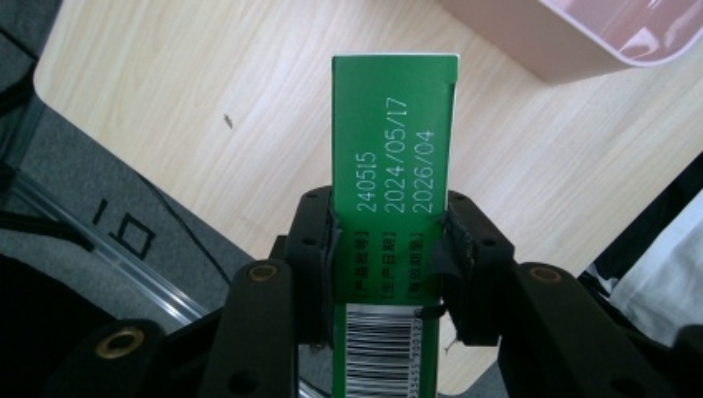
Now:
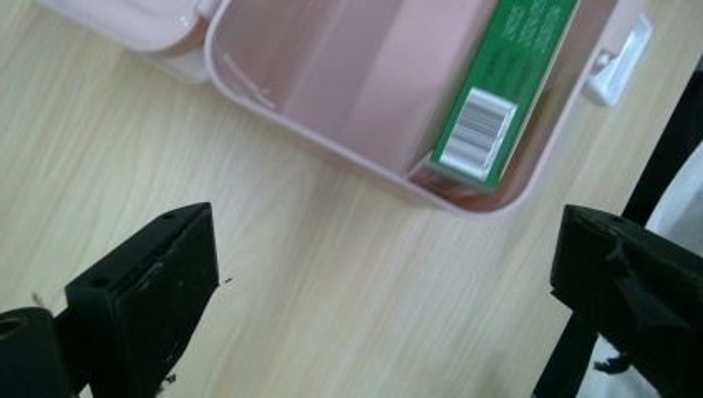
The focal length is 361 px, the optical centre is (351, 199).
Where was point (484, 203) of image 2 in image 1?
[649, 55]
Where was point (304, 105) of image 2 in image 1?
out of view
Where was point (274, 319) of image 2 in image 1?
hidden
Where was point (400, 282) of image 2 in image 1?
[516, 146]
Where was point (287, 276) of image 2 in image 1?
hidden
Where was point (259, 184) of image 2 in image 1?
[414, 47]
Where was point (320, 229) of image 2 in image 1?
[459, 92]
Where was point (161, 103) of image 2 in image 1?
out of view
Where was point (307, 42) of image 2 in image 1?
out of view
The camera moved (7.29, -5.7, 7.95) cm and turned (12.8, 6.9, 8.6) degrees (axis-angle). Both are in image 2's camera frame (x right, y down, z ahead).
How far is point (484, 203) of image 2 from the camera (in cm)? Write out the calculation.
In image 1: (649, 55)
Lens distortion: small
With the camera's turn undone = (649, 55) rotated by (-12.8, -6.9, -8.6) degrees = (551, 116)
Parallax in y = 116 − 203 = -87 px
Pixels from centre = 116 − 199 = -83 px
Depth = (focal length × move down − pixels from centre × move ahead) / parallax = (361 × (-5.7) − (-83) × 7.95) / (-87) = (-2057.7 − (-659.85)) / (-87) = -1397.85 / (-87) = 16.1 cm
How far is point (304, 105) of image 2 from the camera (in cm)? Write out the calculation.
In image 1: out of view, so can't triangulate
Estimated depth ≈ 28.4 cm
